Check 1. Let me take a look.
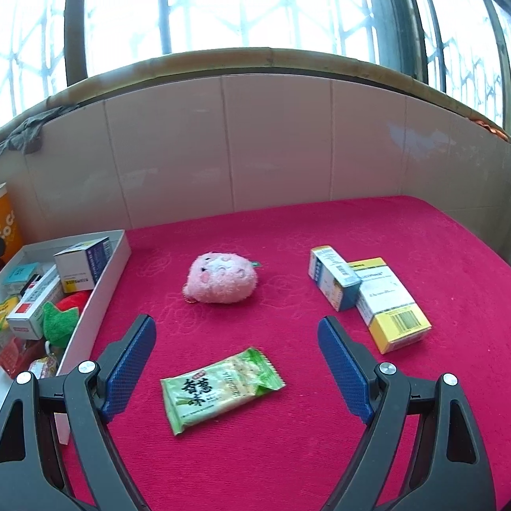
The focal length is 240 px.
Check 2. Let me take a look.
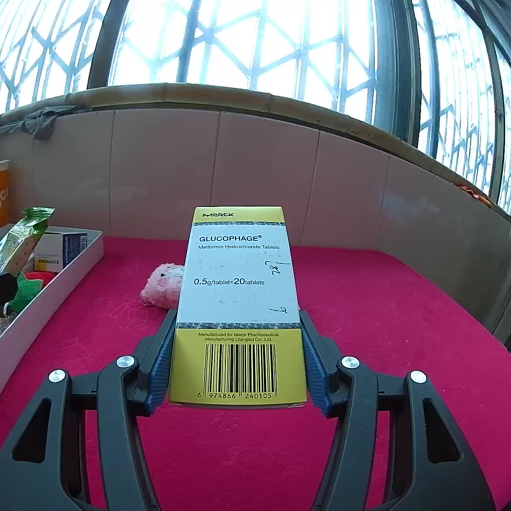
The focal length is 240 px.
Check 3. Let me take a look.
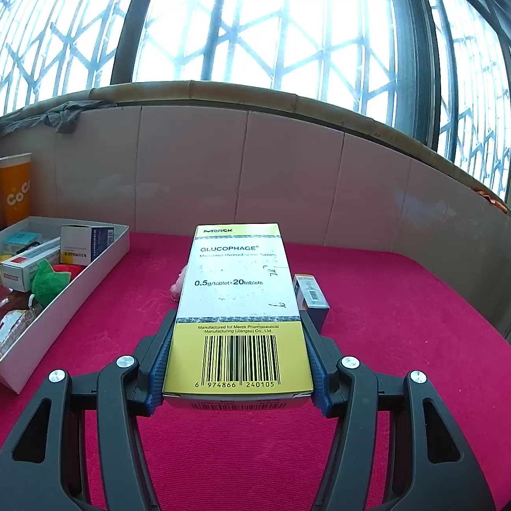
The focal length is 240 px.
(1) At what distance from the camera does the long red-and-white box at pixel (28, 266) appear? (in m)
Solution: 0.188
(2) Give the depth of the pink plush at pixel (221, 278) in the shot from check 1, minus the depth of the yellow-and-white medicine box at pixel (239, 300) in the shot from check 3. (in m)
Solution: 0.127
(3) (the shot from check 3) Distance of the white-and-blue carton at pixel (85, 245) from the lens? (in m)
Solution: 0.257
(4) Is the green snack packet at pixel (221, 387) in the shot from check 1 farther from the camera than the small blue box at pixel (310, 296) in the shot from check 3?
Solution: No.
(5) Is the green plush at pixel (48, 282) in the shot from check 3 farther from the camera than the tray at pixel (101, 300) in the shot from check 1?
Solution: No.
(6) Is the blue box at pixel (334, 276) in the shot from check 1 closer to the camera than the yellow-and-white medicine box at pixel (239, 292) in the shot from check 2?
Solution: No.
